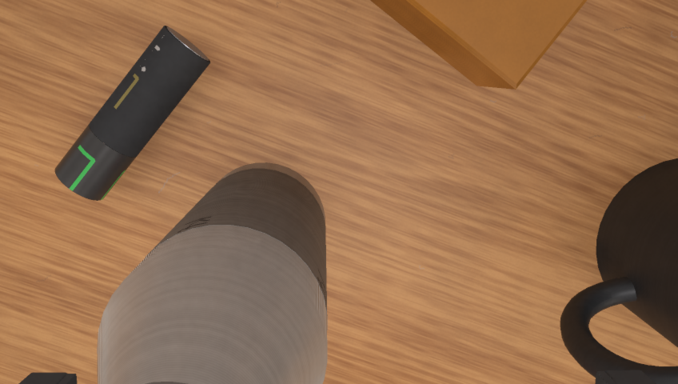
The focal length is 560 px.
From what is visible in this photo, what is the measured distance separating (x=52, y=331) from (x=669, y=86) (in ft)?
0.920

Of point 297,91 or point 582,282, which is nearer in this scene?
point 297,91

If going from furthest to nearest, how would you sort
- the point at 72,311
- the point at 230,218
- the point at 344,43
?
the point at 72,311
the point at 344,43
the point at 230,218

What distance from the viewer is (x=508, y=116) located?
0.232 meters

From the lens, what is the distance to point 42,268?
0.787 feet

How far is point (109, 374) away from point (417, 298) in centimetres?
16.5

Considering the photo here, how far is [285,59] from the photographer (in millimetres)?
225

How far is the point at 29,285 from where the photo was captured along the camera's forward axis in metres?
0.241

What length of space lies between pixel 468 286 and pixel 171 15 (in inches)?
6.55

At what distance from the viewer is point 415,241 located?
0.793 feet

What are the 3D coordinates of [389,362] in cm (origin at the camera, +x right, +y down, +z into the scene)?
(2.3, 7.6, 25.3)

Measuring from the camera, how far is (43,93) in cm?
22.5

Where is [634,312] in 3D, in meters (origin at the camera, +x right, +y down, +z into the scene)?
(0.122, 0.050, 0.233)

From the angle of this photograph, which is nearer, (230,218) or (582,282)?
(230,218)

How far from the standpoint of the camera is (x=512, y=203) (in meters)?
0.240

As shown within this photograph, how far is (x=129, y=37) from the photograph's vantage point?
22.1 cm

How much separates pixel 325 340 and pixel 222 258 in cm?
3.0
